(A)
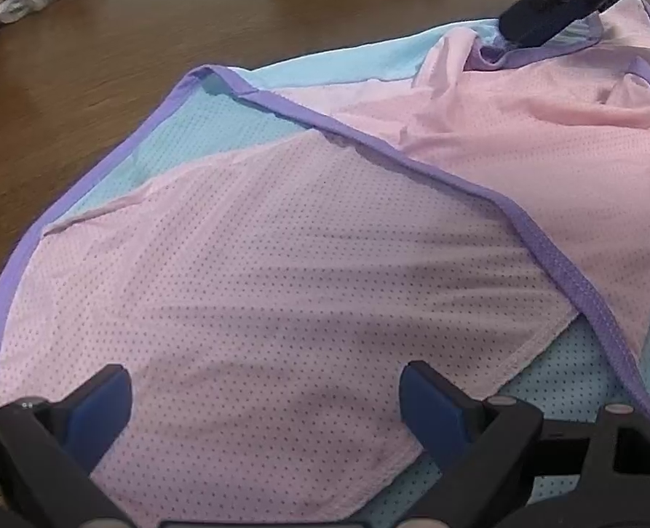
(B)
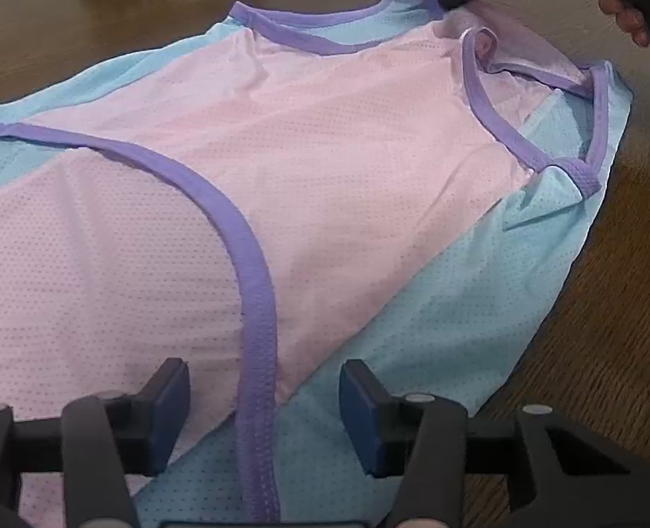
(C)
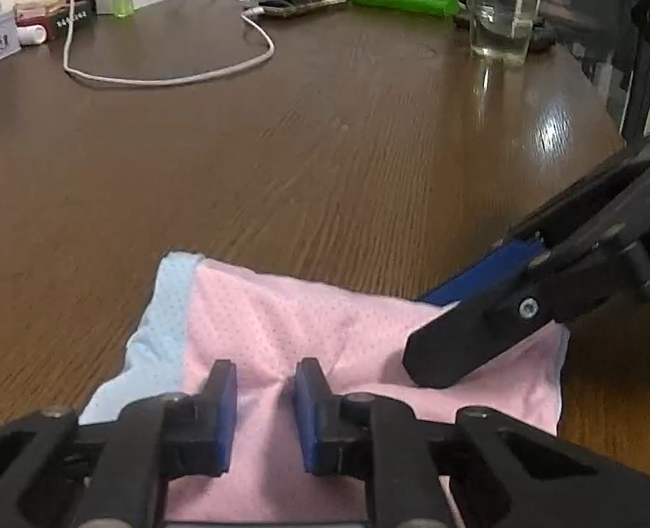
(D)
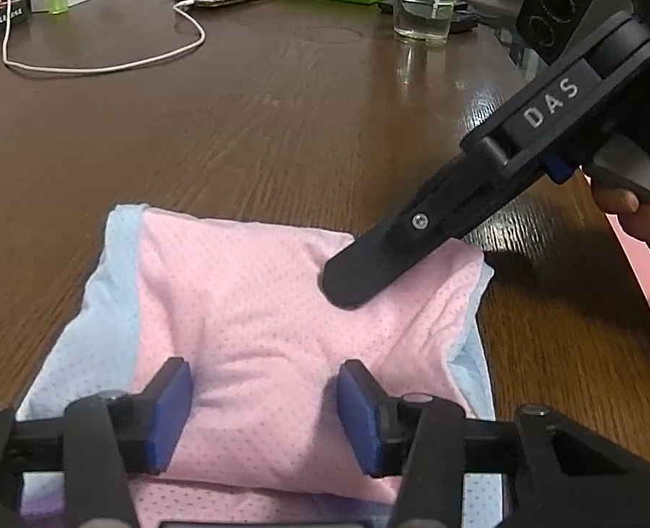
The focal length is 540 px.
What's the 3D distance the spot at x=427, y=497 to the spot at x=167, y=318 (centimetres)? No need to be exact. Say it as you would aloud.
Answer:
twelve centimetres
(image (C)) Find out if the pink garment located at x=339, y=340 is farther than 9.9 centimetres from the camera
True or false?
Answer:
true
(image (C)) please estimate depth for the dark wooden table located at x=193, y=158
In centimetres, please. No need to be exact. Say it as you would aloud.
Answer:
thirty-three centimetres
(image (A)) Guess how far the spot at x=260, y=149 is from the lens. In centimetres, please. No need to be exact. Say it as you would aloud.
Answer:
twenty-five centimetres
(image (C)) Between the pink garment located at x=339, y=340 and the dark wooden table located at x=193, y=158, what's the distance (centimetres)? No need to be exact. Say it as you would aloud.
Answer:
twenty centimetres
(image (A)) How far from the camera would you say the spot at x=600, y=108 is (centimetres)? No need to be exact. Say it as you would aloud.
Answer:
twenty-seven centimetres
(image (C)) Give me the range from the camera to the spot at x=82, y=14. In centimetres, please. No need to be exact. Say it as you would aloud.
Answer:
seventy centimetres
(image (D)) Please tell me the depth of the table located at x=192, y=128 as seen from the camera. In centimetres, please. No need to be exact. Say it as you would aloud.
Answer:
thirty-five centimetres
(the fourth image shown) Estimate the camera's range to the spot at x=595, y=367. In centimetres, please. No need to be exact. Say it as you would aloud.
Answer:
nineteen centimetres
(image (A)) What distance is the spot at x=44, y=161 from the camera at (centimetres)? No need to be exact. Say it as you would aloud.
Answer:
twenty-six centimetres
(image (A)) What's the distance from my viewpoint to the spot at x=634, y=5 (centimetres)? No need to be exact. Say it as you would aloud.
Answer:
thirty-eight centimetres
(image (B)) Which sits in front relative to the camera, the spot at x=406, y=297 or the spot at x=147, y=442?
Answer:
the spot at x=147, y=442
